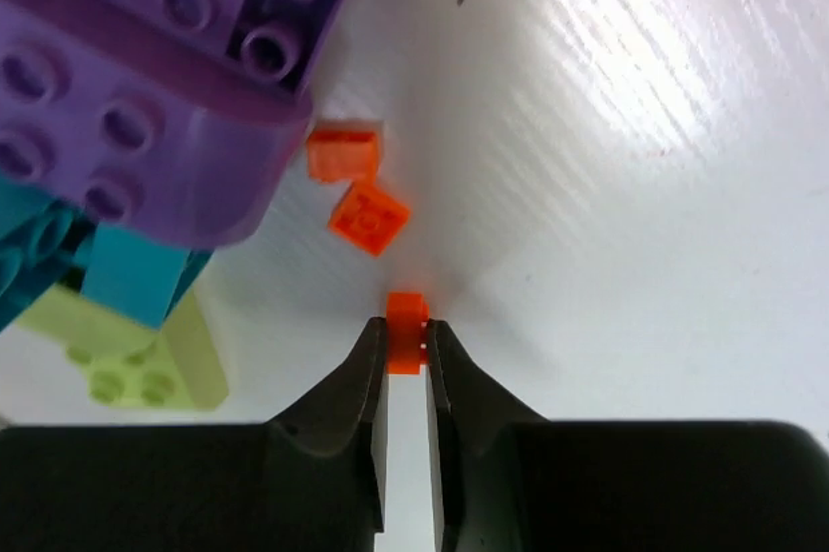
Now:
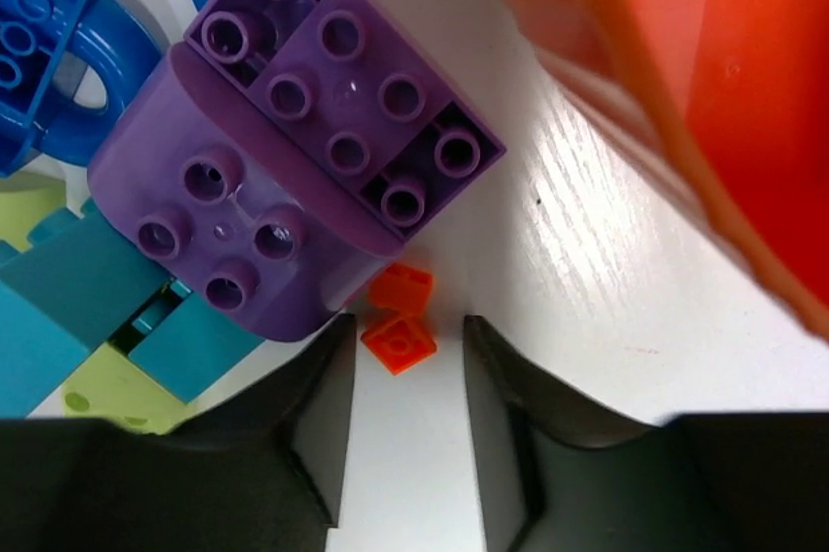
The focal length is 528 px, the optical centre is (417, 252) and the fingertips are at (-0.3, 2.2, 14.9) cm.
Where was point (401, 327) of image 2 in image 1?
[362, 202]
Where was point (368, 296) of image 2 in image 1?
[310, 174]
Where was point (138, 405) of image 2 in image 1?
[121, 343]
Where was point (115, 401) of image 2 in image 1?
[100, 343]
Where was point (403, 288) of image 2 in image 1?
[346, 154]
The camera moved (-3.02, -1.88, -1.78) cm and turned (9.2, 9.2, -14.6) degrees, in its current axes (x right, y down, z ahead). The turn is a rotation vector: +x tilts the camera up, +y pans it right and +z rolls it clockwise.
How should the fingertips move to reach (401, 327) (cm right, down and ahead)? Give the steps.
In image 1: (362, 202)
Lens distortion: small
Corrected for the turn = (362, 202) rotated by (-9.2, -9.2, 14.6) degrees = (279, 262)
Shift in x = 279 - 401 = -122 px
Pixels from centre = 279 - 417 = -138 px
Depth = (focal length × move right - pixels from centre × move ahead) / shift = (528 × (-3.02) - (-138) × (-1.78)) / (-122) = (-1594.56 - 245.64) / (-122) = -1840.2 / (-122) = 15.1 cm
Right of the camera = (x - centre x) × depth / focal length = (401 - 417) × 15.1 / 528 = -0.5 cm
Down from the camera = (y - centre y) × depth / focal length = (327 - 252) × 15.1 / 528 = 2.1 cm
From the fingertips = (right, down, depth) - fingertips = (-0.5, 2.1, 15.1) - (-0.3, 2.2, 14.9) = (-0.2, -0.1, 0.2) cm
Between the fingers? yes
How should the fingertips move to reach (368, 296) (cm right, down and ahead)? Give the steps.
In image 1: (310, 174)
Lens distortion: small
Corrected for the turn = (310, 174) rotated by (-9.2, -9.2, 14.6) degrees = (235, 221)
Shift in x = 235 - 368 = -133 px
Pixels from centre = 235 - 417 = -182 px
Depth = (focal length × move right - pixels from centre × move ahead) / shift = (528 × (-3.02) - (-182) × (-1.78)) / (-133) = (-1594.56 - 323.96) / (-133) = -1918.52 / (-133) = 14.4 cm
Right of the camera = (x - centre x) × depth / focal length = (368 - 417) × 14.4 / 528 = -1.3 cm
Down from the camera = (y - centre y) × depth / focal length = (296 - 252) × 14.4 / 528 = 1.2 cm
From the fingertips = (right, down, depth) - fingertips = (-1.3, 1.2, 14.4) - (-0.3, 2.2, 14.9) = (-1.0, -1.0, -0.5) cm
Between the fingers? yes
